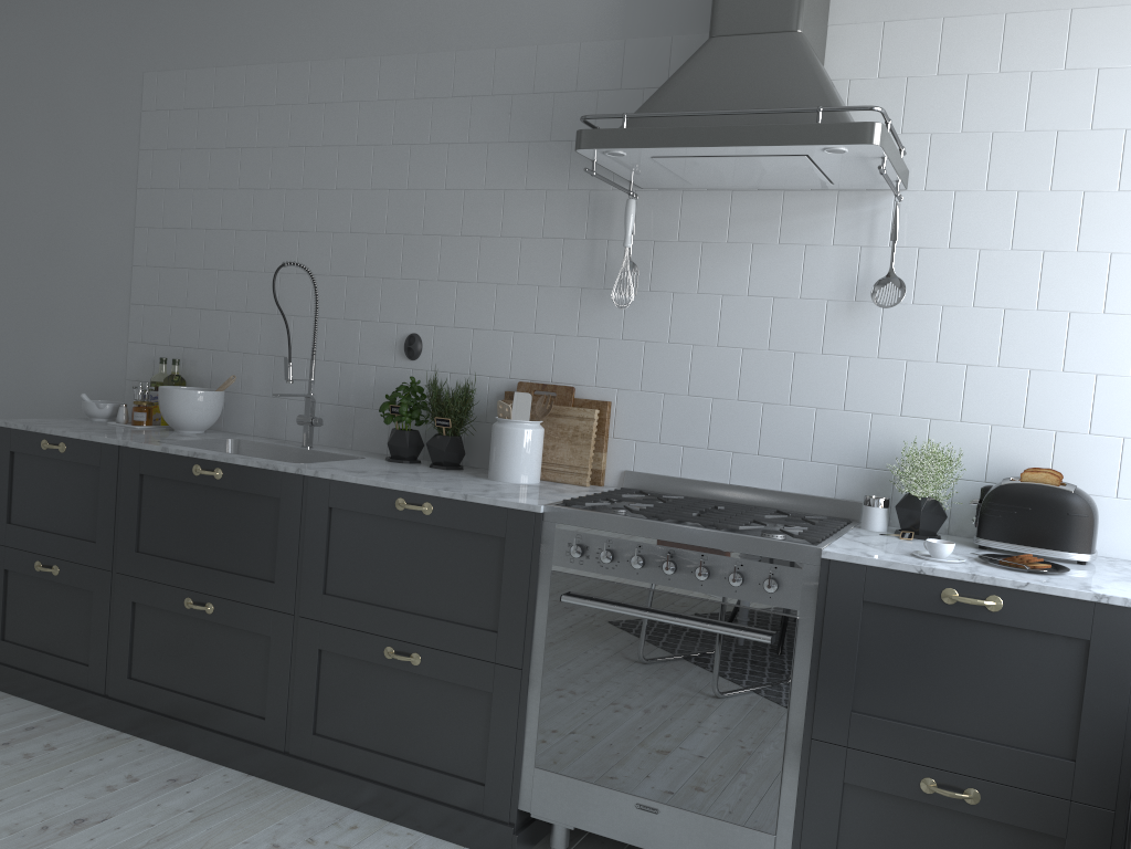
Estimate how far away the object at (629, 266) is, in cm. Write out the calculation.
Edge pixels: (636, 197), (617, 307)
Actual size: about 36.2 cm
Apparent size = sqrt((636 - 617)^2 + (307 - 197)^2) = 112 px
Focal length: about 980 px
Depth = focal length * actual size / apparent size = 980 * 36.2 / 112 = 316.8 cm
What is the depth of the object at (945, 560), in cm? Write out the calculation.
Edge pixels: (911, 553), (965, 561)
Actual size: about 13.7 cm
Apparent size = sqrt((965 - 911)^2 + (561 - 553)^2) = 55 px
Depth = focal length * actual size / apparent size = 980 * 13.7 / 55 = 244.1 cm
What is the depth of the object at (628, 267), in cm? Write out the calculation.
Edge pixels: (636, 198), (617, 307)
Actual size: about 35.7 cm
Apparent size = sqrt((636 - 617)^2 + (307 - 198)^2) = 111 px
Depth = focal length * actual size / apparent size = 980 * 35.7 / 111 = 315.2 cm
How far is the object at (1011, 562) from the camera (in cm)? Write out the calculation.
Edge pixels: (978, 555), (1052, 566)
Actual size: about 18.6 cm
Apparent size = sqrt((1052 - 978)^2 + (566 - 555)^2) = 75 px
Depth = focal length * actual size / apparent size = 980 * 18.6 / 75 = 243.0 cm
